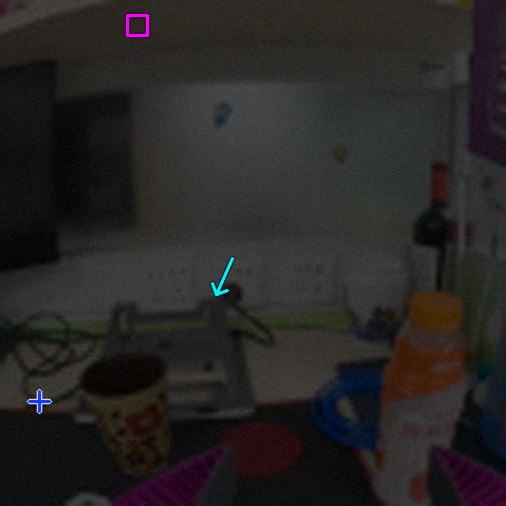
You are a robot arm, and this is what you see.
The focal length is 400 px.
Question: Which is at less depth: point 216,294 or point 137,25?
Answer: Point 137,25 is in front.

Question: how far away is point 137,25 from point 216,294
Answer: approx 17.5in

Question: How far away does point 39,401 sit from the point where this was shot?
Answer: I'd say 19.1in.

